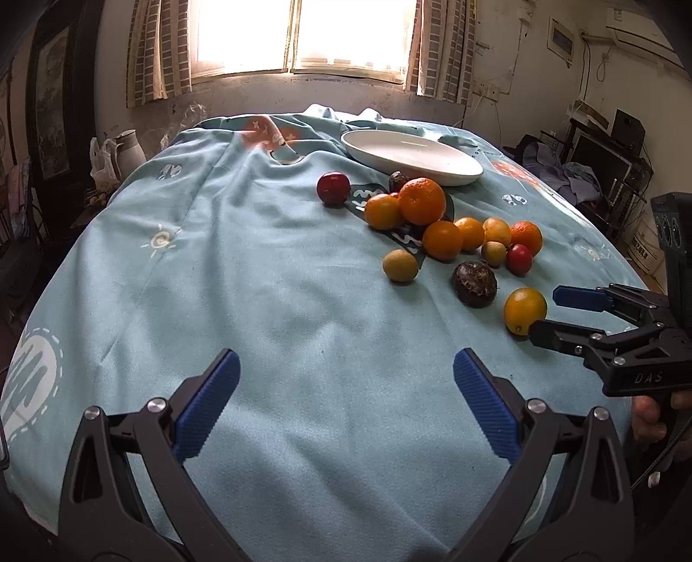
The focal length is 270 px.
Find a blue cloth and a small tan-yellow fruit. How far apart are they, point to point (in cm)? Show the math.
Blue cloth: pixel (347, 445), depth ≈ 11.1 cm
Small tan-yellow fruit: pixel (400, 264), depth ≈ 20.6 cm
Gap in the image plane ≈ 10.1 cm
Depth gap = 20.6 - 11.1 = 9.5 cm
Distance = √(gap in the image plane² + depth gap²) = √(10.1² + 9.5²) = 13.9 cm
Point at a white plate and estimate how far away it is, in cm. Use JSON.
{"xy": [383, 145], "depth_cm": 49.3}
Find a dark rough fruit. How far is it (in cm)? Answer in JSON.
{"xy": [474, 283], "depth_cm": 19.6}
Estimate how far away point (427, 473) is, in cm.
9.8
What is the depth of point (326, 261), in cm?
22.6
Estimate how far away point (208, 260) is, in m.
0.207
